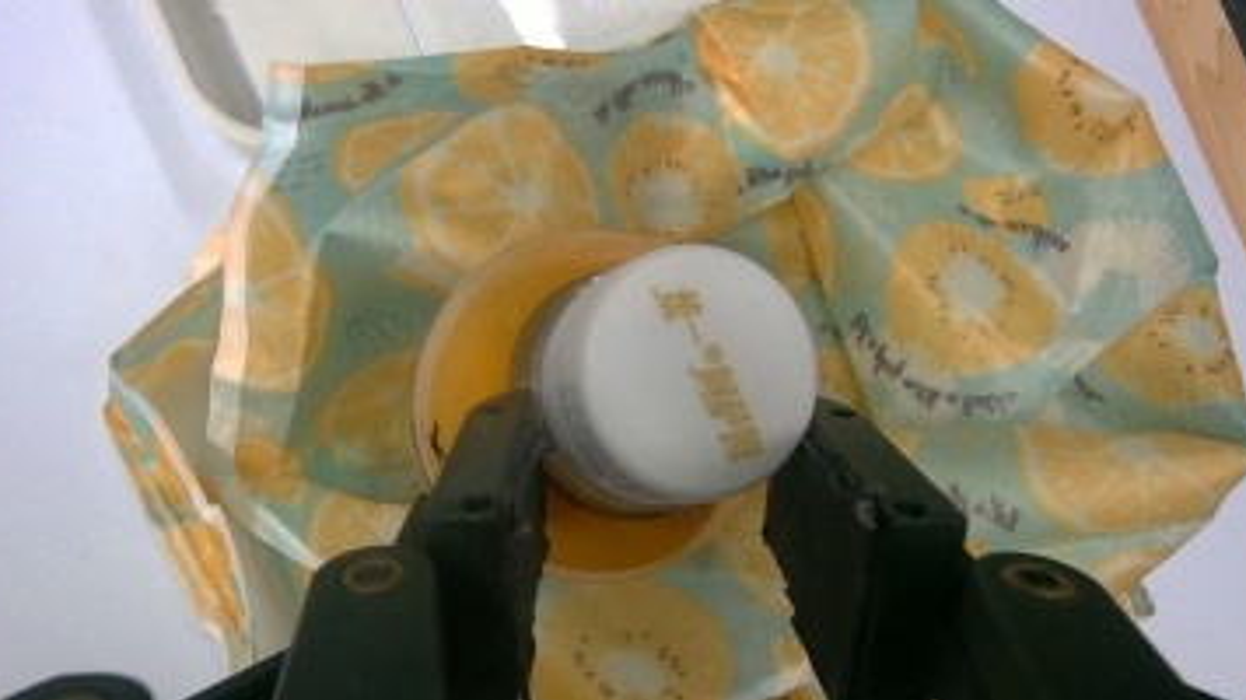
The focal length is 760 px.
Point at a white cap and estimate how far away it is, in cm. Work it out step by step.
Position in the image: (673, 365)
Opposite edges: (641, 255), (711, 497)
Span in the image = √((711 - 641)² + (497 - 255)²) = 252 px
Actual span ≈ 2.9 cm
Distance from the camera = focal length · actual span / span in the image = 760 · 2.9 / 252 = 8.7 cm
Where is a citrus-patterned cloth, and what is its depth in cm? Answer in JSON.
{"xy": [880, 141], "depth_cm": 22.8}
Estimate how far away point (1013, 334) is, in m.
0.206
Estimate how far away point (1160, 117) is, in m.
0.311
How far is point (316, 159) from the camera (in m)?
0.171
